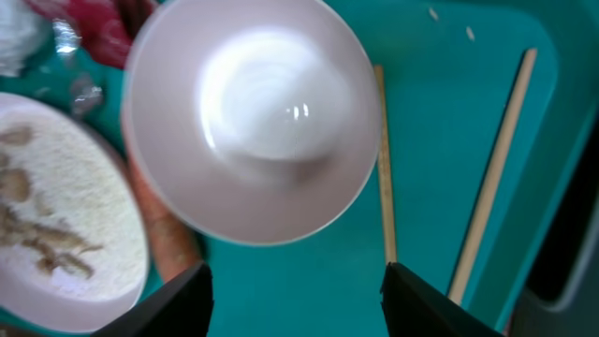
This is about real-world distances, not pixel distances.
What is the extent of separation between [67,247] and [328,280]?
201 mm

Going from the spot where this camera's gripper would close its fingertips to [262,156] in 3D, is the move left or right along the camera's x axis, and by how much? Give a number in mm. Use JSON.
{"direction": "left", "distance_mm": 21}

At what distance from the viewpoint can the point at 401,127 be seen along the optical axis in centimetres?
17.4

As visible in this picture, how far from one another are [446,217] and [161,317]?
169mm

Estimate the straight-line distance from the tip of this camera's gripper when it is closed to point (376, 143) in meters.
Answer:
0.07

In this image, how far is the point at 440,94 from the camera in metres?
0.17

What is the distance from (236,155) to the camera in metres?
0.19

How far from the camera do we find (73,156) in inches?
8.18

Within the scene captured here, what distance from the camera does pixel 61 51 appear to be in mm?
196

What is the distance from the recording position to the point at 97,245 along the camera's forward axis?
0.23 metres

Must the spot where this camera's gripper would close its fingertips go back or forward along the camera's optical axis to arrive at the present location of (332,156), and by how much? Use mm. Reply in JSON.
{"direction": "forward", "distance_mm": 84}

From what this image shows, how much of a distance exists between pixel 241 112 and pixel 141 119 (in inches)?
2.13

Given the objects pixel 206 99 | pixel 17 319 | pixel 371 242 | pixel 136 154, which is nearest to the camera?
pixel 136 154

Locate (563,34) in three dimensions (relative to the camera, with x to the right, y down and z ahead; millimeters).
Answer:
(125, -62, 141)

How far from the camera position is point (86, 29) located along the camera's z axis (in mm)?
162

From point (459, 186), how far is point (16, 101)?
0.28 metres

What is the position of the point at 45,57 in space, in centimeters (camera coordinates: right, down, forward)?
(-16.6, -7.3, 19.9)

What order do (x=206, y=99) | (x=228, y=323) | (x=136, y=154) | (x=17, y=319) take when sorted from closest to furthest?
1. (x=136, y=154)
2. (x=206, y=99)
3. (x=228, y=323)
4. (x=17, y=319)

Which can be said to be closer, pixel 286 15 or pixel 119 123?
pixel 286 15

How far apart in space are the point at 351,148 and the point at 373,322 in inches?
5.13

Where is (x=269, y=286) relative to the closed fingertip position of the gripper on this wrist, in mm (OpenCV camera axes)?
(-20, 52, 126)

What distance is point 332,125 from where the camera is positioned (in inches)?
6.83

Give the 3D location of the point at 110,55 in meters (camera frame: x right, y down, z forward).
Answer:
(-0.102, -0.061, 0.165)

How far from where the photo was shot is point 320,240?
0.20 metres

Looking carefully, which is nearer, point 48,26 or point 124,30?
point 124,30

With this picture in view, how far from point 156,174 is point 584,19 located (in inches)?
8.42

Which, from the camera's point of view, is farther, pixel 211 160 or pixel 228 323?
pixel 228 323
